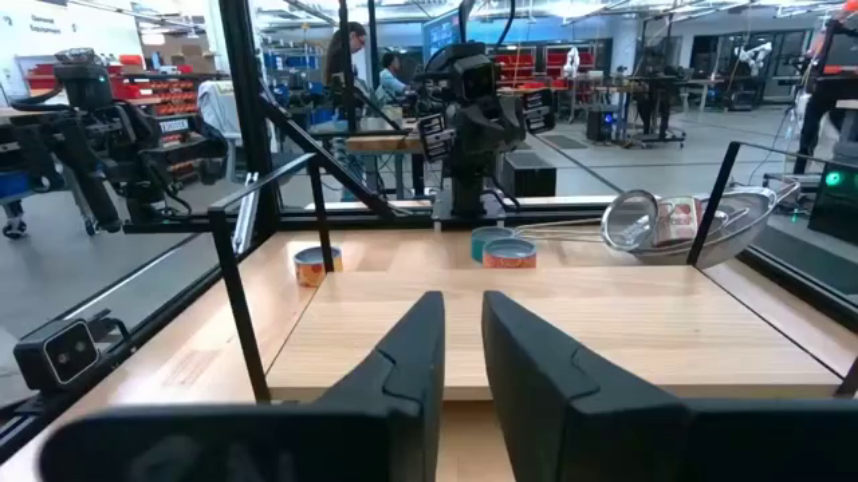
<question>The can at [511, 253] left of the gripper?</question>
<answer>no</answer>
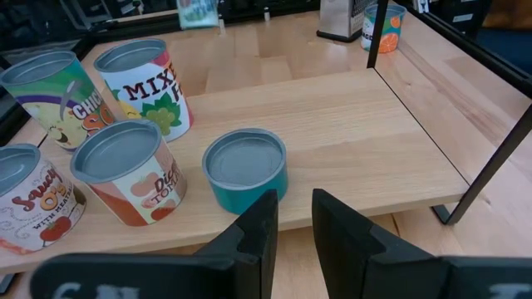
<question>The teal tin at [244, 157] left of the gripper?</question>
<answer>yes</answer>
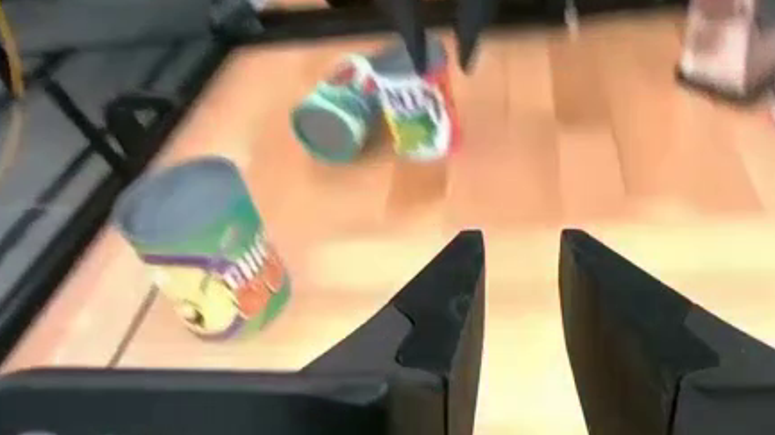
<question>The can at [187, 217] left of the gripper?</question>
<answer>yes</answer>
